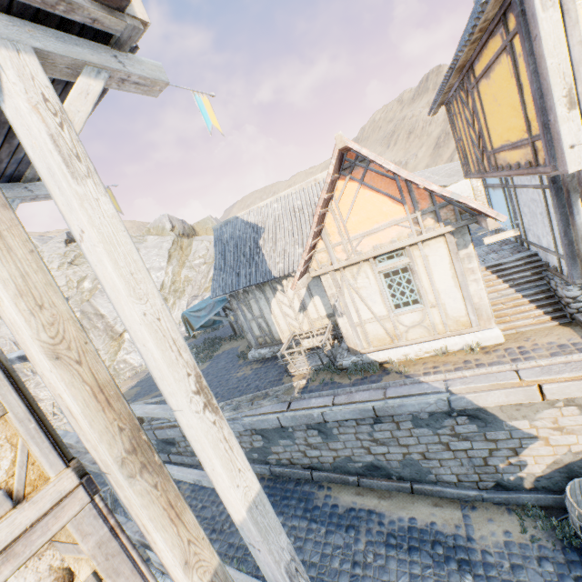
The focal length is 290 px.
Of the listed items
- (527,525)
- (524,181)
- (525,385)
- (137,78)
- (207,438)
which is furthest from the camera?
(524,181)

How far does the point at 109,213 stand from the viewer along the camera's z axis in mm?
2184

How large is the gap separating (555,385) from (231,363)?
12001 mm

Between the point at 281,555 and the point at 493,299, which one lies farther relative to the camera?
the point at 493,299

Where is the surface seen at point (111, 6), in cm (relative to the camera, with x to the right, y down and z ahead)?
(-138, -218, 223)

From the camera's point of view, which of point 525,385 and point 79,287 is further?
point 79,287

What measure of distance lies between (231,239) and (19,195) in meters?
9.77

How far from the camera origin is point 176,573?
2.08m

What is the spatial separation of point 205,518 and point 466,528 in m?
7.01

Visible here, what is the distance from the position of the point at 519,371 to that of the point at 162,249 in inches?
1376

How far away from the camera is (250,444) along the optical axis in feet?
31.3

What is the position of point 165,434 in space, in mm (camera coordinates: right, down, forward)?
(-4636, 5272, 10711)

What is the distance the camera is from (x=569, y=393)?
5844mm

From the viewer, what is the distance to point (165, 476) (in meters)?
2.09

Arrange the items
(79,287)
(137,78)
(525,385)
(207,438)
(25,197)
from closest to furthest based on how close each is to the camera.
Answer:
(207,438)
(137,78)
(25,197)
(525,385)
(79,287)

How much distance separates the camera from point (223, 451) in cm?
251

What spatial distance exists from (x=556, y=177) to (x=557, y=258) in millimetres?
2137

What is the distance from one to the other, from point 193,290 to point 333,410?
2693 centimetres

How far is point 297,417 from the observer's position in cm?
838

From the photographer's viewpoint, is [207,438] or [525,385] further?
[525,385]

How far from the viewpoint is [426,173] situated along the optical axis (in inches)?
1193

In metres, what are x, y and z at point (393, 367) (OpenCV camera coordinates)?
(3.01, 2.26, 8.56)

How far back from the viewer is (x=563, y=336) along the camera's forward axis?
707cm
